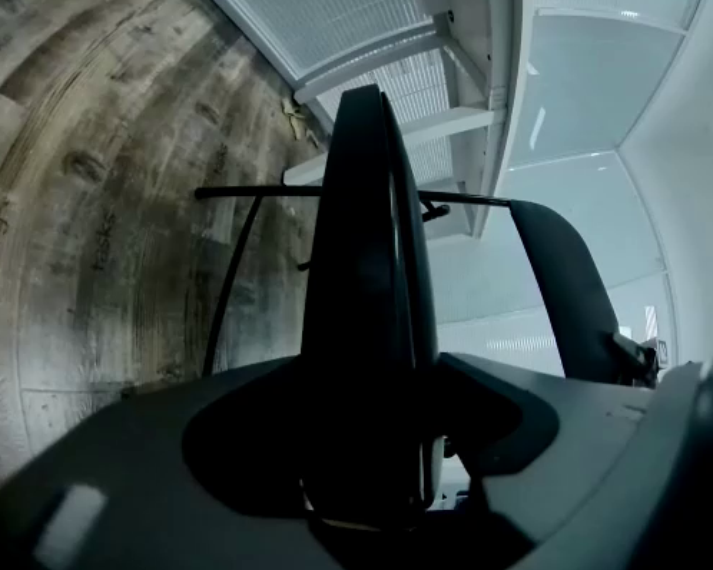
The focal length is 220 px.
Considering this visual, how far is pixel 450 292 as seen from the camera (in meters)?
1.52

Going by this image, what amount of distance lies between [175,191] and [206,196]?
7.7 centimetres

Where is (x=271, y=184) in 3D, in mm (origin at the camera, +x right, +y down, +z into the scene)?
(-282, -320, 628)

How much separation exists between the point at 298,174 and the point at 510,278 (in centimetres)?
151.1

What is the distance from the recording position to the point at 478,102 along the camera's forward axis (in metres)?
0.39

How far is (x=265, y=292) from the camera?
582 mm

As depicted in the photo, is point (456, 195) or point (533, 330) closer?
point (456, 195)

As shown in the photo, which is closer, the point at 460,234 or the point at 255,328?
the point at 255,328

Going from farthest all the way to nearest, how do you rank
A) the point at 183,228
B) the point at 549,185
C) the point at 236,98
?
the point at 549,185, the point at 236,98, the point at 183,228

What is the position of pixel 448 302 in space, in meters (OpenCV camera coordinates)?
(0.679, 0.145, 1.523)

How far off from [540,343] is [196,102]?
2097mm

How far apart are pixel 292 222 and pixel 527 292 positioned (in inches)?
61.69

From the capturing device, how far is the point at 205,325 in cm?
41.3

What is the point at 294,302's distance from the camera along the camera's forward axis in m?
0.68

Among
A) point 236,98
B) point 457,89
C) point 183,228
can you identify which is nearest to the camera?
point 183,228

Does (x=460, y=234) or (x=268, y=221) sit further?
(x=460, y=234)

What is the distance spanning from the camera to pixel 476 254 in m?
1.45

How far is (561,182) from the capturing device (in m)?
1.17

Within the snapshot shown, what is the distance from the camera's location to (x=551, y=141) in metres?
1.02

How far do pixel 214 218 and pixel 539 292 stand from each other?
182.4 centimetres

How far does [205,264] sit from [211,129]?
354 mm

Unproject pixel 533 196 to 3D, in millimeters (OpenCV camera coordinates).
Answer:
(1376, -646, 1276)

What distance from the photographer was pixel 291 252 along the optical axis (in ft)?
2.27
